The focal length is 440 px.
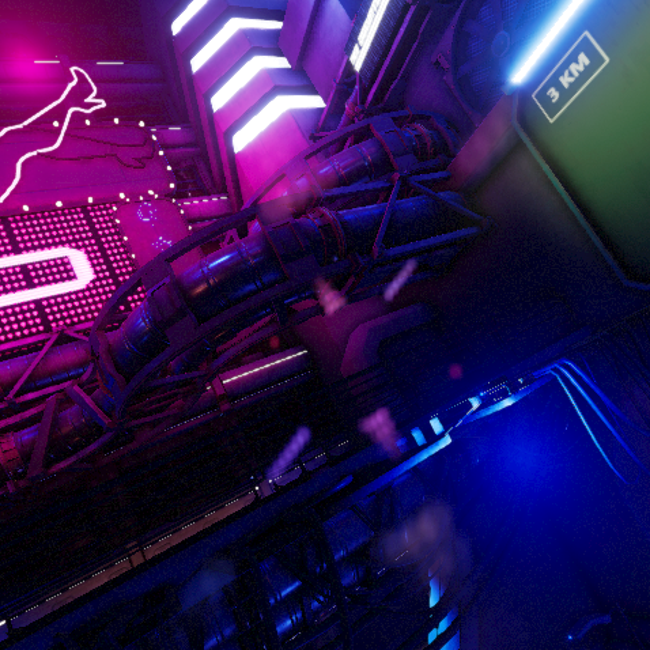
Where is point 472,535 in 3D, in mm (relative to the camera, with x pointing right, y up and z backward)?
(4483, -6393, -12482)

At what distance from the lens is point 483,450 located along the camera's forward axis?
9.25 meters

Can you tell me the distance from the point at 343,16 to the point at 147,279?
14378 mm

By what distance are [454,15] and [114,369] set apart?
1452 cm

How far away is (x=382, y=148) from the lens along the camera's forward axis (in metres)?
13.3

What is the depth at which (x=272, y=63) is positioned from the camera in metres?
22.5

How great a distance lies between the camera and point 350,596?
7.90m

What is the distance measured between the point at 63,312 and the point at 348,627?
17.5m

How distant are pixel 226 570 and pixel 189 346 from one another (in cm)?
595

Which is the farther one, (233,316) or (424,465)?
(233,316)

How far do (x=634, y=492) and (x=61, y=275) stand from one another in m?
21.4

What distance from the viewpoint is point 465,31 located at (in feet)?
47.2

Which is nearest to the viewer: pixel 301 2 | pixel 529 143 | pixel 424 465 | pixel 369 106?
pixel 424 465

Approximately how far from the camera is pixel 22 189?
760 inches

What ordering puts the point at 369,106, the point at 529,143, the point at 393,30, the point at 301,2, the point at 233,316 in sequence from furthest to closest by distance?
the point at 301,2
the point at 369,106
the point at 393,30
the point at 529,143
the point at 233,316

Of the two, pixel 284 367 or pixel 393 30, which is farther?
pixel 284 367

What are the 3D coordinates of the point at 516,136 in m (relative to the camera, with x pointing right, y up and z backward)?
(4.88, 4.73, -11.11)

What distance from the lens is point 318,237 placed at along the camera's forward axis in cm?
1021

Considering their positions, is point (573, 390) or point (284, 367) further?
point (284, 367)

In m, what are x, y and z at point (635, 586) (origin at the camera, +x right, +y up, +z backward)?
(9.07, -7.65, -11.61)

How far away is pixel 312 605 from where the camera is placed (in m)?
7.83

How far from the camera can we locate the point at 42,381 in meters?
15.3

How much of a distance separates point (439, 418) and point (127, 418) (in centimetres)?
848
